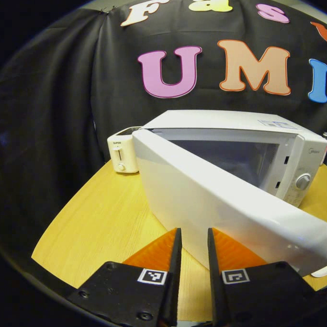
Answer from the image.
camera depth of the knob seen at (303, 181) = 228 mm
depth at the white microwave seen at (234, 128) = 251 mm
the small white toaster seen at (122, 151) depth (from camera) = 550 mm
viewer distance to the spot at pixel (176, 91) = 612 mm
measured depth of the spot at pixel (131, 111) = 727 mm
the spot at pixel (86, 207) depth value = 427 mm
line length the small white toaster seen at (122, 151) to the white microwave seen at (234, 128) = 409 mm
